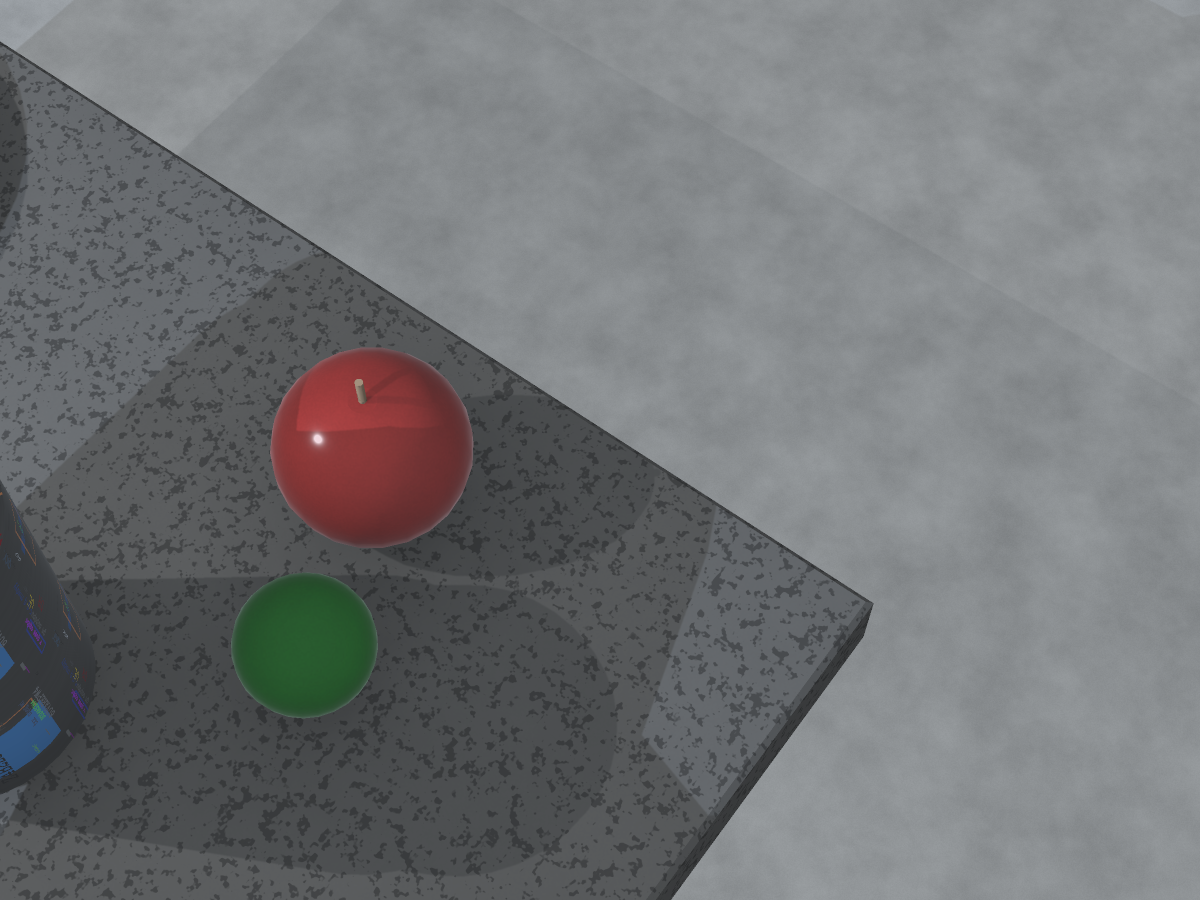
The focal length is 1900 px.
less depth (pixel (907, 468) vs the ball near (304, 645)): ball near (304, 645)
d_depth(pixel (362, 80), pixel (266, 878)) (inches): 42.2
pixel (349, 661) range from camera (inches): 21.5
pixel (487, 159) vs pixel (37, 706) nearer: pixel (37, 706)
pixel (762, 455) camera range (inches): 56.7
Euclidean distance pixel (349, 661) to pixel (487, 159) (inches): 42.4
